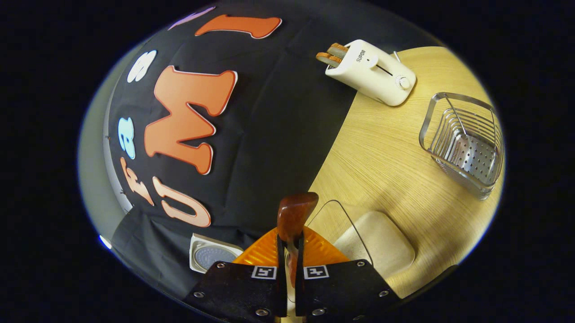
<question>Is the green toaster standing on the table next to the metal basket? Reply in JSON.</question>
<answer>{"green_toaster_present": false, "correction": "The toaster on the table near the metal basket is white, not green."}</answer>
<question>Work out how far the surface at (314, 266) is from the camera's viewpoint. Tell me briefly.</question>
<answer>6.4cm or so.</answer>
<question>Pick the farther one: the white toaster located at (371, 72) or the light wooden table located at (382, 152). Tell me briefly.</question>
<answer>The more distant is the light wooden table.</answer>
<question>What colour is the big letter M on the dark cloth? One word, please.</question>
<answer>Orange</answer>
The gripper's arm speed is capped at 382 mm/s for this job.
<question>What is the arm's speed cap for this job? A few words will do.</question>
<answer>382 mm/s</answer>
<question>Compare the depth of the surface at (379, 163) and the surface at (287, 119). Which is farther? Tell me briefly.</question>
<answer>Probably the surface at (287, 119).</answer>
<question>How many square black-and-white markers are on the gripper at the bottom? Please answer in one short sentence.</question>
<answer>There are two square markers on the gripper.</answer>
